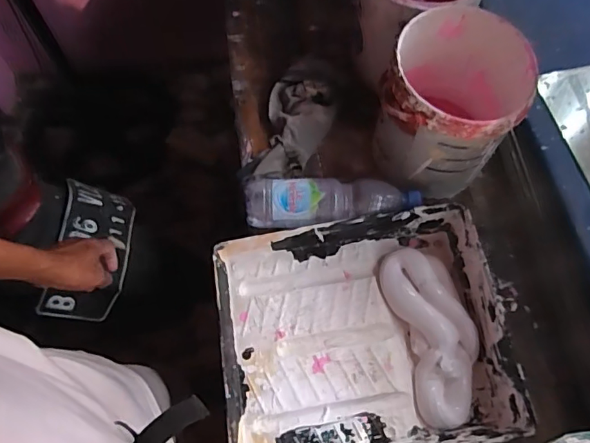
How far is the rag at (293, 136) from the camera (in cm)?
72.9
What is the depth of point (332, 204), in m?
0.63
